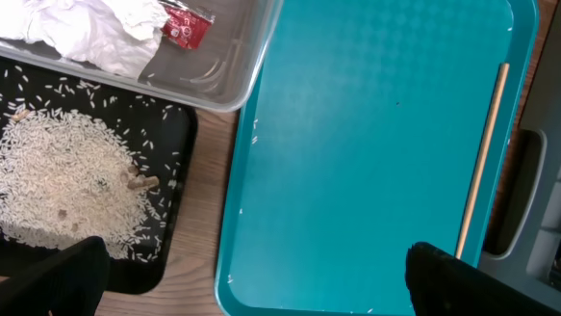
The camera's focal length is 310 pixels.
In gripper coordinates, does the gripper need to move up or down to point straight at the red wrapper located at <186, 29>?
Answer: up
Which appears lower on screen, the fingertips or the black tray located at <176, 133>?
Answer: the fingertips
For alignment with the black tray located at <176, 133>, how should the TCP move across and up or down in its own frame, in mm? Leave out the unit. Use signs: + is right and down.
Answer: [-82, 55]
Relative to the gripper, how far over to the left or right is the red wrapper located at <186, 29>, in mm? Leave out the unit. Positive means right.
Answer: -62
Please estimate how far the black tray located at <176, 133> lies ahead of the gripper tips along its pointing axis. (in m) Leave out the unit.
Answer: 0.213
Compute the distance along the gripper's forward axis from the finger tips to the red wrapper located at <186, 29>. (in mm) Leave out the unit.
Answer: 209
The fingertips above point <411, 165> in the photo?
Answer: no
